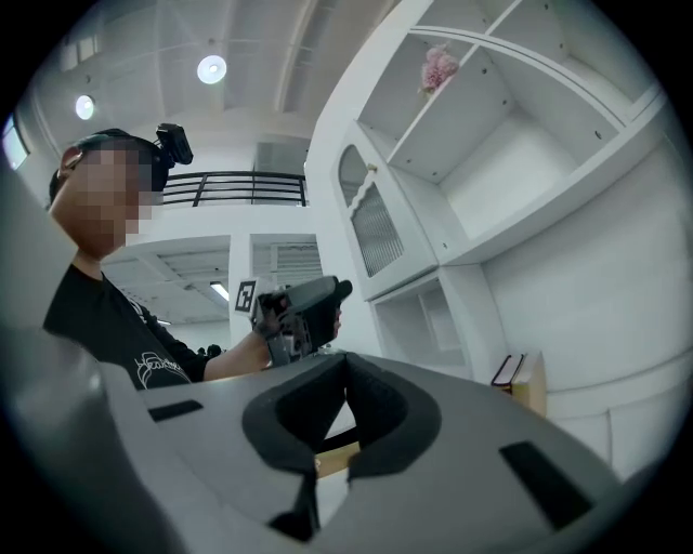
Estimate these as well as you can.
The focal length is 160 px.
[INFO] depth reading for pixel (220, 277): 279 cm
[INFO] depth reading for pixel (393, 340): 49 cm
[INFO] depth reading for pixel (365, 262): 53 cm
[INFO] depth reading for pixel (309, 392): 7 cm
